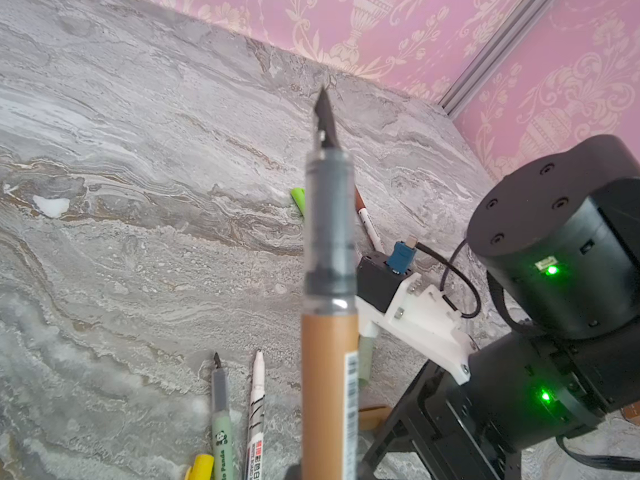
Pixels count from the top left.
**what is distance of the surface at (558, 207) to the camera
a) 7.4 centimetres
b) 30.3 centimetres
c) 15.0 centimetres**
c)

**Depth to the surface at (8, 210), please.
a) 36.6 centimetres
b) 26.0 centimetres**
b)

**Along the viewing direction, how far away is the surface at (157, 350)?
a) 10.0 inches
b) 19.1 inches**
a)

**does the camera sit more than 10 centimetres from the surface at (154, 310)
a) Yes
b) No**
a)

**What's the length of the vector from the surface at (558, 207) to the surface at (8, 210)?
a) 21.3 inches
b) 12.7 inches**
b)

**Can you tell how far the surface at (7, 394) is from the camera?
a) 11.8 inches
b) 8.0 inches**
b)

